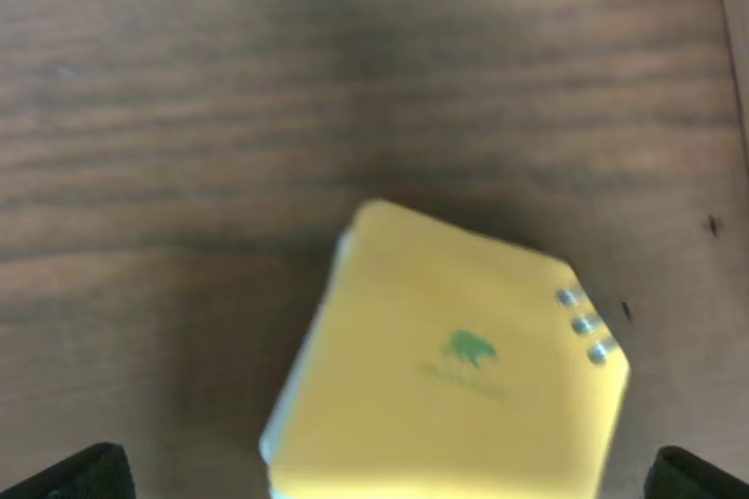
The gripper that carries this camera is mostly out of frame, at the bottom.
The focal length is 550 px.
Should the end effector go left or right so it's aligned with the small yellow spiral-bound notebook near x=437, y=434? Right!
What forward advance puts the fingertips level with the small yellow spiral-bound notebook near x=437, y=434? Estimated 2.9 cm.
